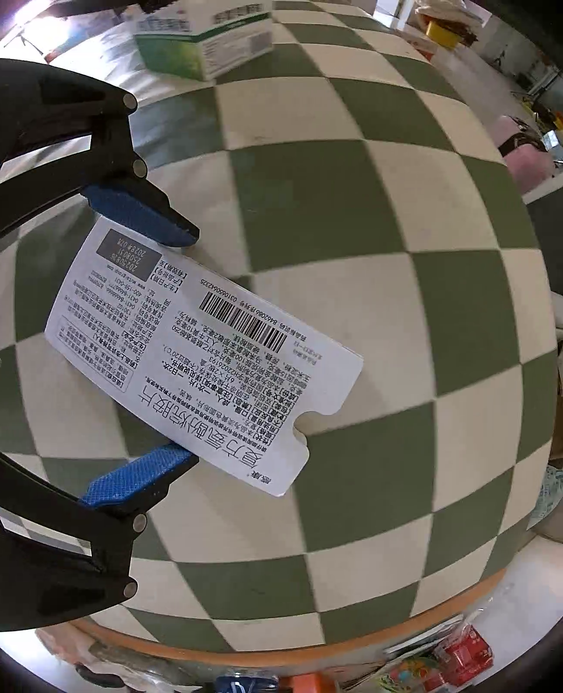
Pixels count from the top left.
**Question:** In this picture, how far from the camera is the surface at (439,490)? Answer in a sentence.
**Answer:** I'd estimate 106 mm.

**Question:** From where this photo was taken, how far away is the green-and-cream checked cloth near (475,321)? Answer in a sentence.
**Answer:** The depth is 107 mm.

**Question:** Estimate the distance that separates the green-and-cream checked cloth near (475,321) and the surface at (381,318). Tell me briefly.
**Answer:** Close to 57 mm.

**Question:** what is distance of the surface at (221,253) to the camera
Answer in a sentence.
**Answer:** I'd estimate 109 mm.

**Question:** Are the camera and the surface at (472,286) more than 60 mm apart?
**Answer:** yes

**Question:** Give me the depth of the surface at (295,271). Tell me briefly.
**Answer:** 108 mm, roughly.

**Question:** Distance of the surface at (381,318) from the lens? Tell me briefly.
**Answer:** Depth: 107 mm.

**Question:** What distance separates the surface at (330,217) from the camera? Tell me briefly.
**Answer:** Estimated at 108 mm.

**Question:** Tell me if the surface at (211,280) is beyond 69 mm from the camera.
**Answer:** yes

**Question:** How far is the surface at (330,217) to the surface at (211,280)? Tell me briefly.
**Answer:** About 59 mm apart.

